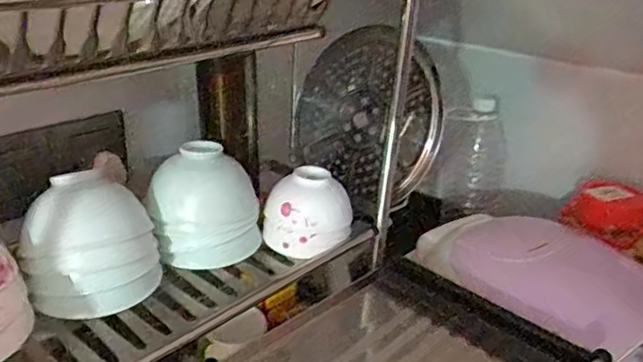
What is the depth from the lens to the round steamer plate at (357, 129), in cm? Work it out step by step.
Edges: (368, 25), (368, 216)
Real span across the line of sight ≈ 22.8 cm
Span in pixels = 216 - 25 = 191 px
Focal length ≈ 590 px
Distance = focal length · real span / span in pixels = 590 · 22.8 / 191 = 70.4 cm
